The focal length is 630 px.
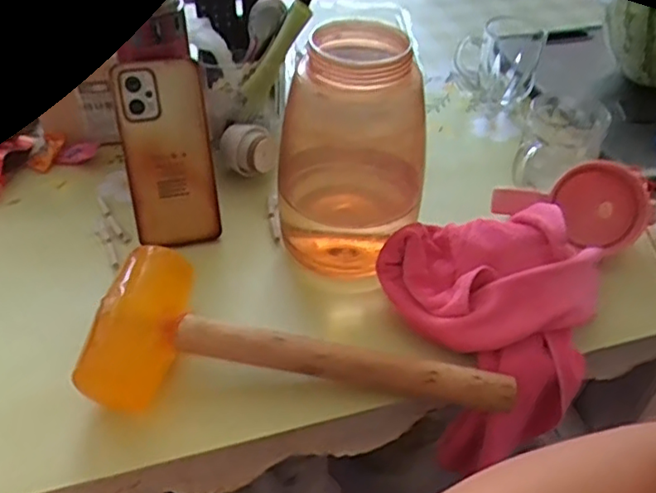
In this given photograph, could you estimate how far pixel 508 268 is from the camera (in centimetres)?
49.9

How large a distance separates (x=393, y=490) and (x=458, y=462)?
0.959ft

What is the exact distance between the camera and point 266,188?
64.6cm

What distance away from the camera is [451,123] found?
2.532 ft

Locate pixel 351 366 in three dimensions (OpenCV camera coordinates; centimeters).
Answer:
(1.7, 8.6, 45.1)

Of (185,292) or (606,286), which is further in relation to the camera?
(606,286)

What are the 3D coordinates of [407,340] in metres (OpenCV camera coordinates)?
(0.064, 0.075, 0.503)

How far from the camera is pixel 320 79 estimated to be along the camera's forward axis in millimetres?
460

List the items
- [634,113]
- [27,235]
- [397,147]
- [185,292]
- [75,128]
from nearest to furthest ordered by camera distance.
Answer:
[185,292] < [397,147] < [27,235] < [75,128] < [634,113]

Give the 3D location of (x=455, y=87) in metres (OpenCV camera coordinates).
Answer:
(0.168, -0.210, 0.830)

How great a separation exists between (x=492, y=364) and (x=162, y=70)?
36.6 cm

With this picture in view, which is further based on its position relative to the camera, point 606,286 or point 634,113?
point 634,113

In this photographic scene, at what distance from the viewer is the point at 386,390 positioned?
1.502ft

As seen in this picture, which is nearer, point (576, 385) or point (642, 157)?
point (576, 385)

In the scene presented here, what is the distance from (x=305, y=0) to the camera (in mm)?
641

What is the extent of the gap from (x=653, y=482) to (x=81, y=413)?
36.3 cm

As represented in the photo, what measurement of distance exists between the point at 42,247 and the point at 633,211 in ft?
1.806

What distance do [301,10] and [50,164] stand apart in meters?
0.313

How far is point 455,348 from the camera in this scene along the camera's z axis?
49.3 centimetres

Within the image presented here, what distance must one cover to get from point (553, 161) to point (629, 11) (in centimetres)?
23.0

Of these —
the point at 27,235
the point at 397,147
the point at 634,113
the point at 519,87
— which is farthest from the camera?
the point at 634,113

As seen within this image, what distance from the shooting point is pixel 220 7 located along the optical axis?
2.289 feet

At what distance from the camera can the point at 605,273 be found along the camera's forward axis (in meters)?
0.562
